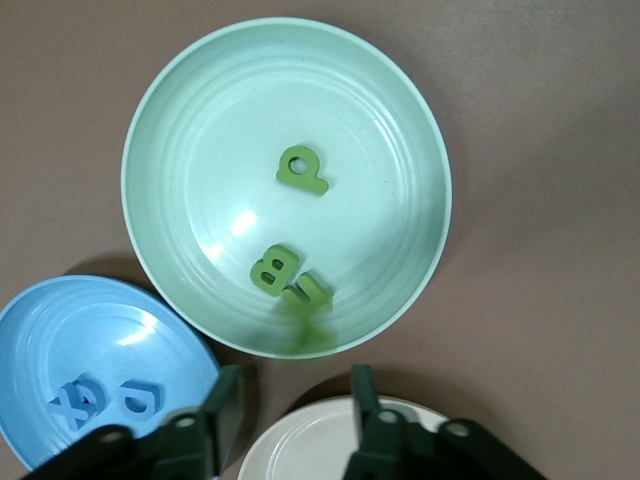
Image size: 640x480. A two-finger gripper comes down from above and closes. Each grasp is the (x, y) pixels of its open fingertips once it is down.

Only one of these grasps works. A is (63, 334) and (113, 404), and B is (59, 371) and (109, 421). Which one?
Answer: B

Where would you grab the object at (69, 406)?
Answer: [[51, 371], [103, 433]]

